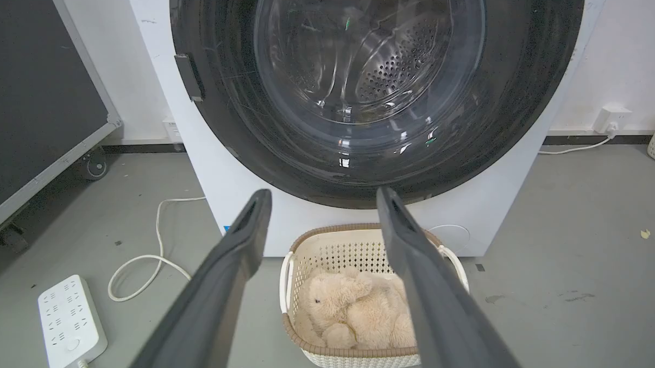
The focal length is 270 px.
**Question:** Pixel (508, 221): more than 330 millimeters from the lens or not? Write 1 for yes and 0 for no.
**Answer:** 1

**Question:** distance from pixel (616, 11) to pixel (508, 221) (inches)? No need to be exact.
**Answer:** 29

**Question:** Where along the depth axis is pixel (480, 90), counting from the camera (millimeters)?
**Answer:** 348

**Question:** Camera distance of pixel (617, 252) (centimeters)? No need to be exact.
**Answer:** 63

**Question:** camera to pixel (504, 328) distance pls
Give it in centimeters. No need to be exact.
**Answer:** 52

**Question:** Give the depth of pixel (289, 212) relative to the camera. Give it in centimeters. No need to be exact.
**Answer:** 55

